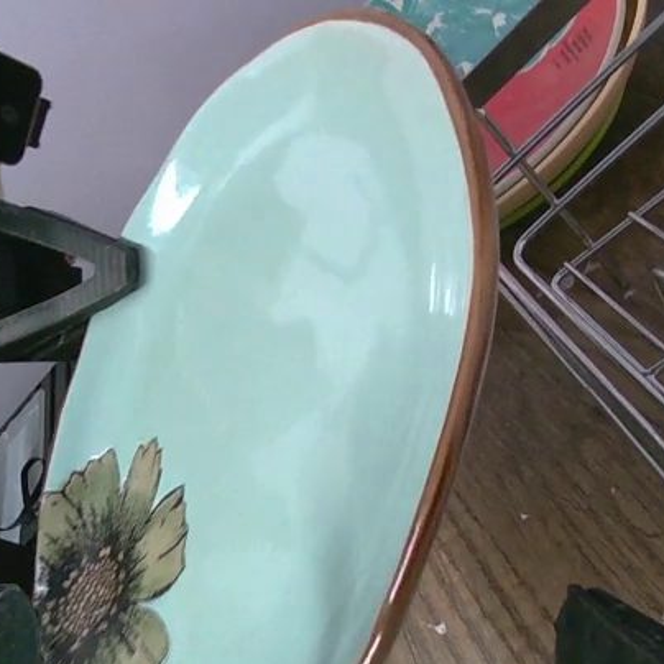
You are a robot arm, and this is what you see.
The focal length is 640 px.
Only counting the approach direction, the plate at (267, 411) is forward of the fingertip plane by 6.6 centimeters.
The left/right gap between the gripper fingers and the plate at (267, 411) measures 0.7 centimeters left.
